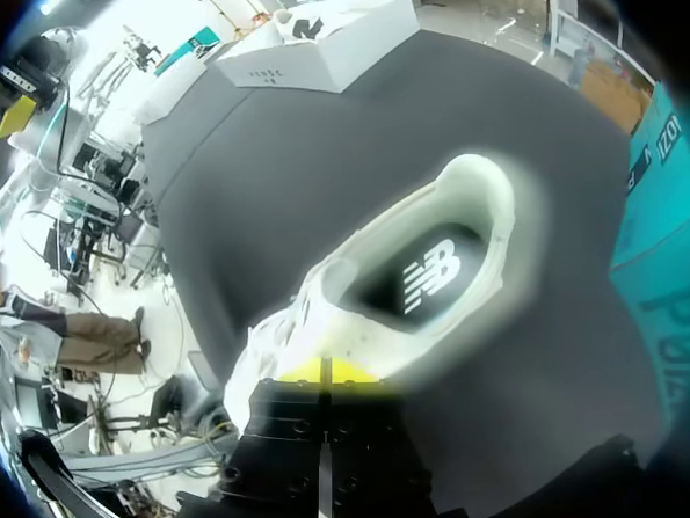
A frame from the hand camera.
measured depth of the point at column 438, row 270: 16.9 cm
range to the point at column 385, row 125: 27.3 cm
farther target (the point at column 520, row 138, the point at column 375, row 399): The point at column 520, row 138
